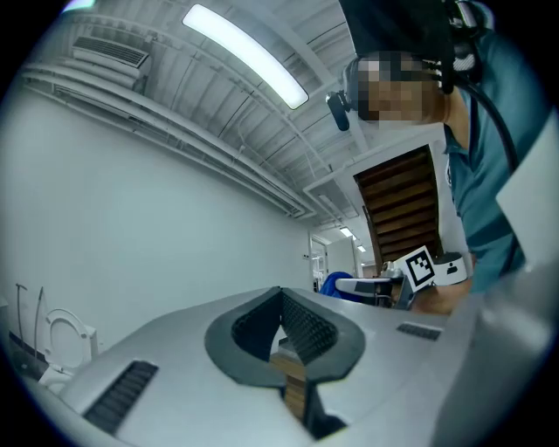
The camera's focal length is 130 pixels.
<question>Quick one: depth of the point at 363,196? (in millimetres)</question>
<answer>~1859 mm.</answer>
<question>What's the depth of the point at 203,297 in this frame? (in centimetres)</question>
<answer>~107.9 cm.</answer>
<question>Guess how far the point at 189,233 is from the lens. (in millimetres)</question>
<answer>~1160 mm.</answer>
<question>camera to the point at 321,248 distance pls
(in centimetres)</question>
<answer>~323.3 cm.</answer>
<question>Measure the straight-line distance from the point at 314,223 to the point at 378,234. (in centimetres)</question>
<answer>~141.2 cm.</answer>
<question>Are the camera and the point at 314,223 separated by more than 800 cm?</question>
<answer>Nope.</answer>
